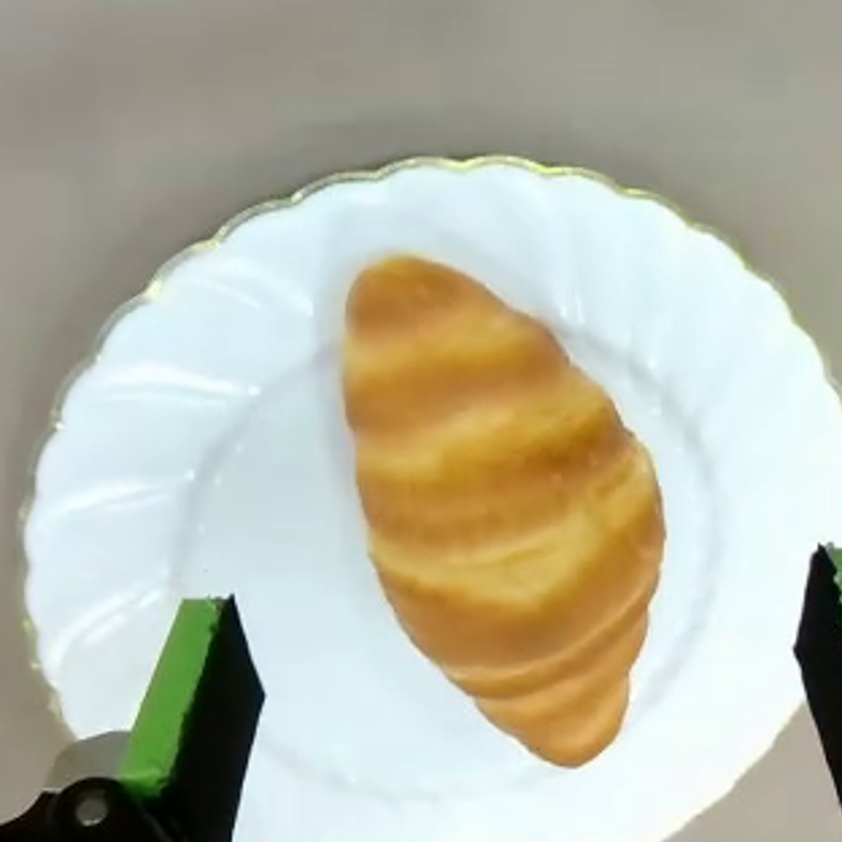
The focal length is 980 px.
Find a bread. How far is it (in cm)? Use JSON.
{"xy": [506, 476], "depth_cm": 20.5}
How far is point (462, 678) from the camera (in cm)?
22.7
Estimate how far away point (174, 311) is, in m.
0.217
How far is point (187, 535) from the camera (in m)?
0.233
